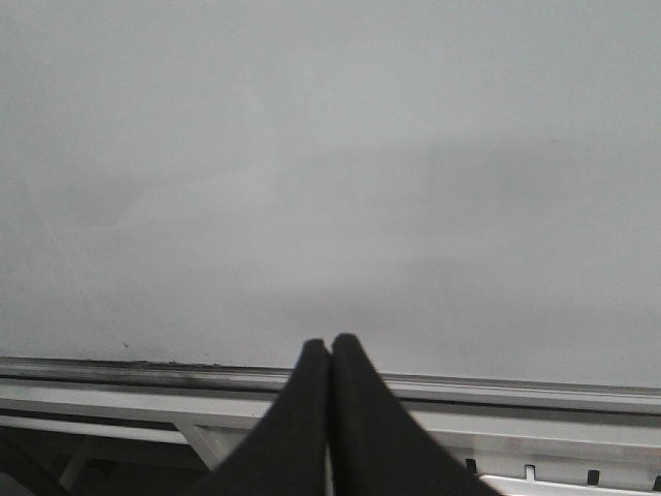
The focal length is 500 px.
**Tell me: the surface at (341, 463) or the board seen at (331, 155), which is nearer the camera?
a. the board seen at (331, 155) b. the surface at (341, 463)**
b

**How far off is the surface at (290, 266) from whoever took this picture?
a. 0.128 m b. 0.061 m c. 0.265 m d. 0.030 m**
c

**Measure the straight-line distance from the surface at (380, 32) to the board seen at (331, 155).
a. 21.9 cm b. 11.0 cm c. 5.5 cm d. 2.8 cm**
c

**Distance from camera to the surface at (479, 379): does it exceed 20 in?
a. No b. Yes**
a

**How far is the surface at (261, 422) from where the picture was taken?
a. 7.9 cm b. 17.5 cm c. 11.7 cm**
a

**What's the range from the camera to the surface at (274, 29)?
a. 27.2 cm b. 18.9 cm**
b

